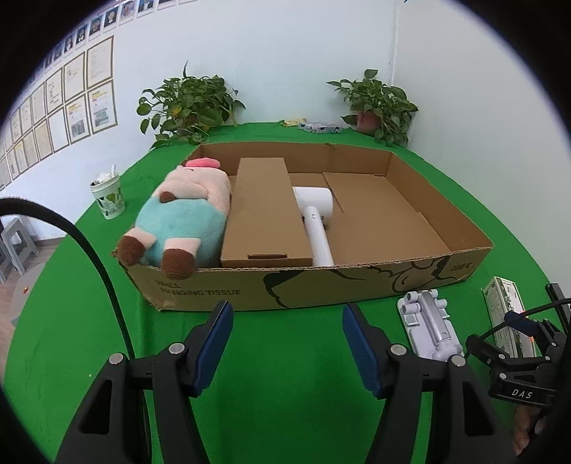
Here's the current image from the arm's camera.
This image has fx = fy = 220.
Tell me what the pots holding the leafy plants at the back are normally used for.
They are normally used to hold soil and grow plants in.
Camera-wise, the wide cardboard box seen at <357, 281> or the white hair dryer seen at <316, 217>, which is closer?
wide cardboard box
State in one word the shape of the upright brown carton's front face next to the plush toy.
Rectangular
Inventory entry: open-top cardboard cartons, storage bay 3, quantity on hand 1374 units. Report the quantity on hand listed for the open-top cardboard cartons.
The listed quantity on hand is 1374 units.
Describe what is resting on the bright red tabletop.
The tabletop is green, not red, and a large open cardboard box is resting on it.
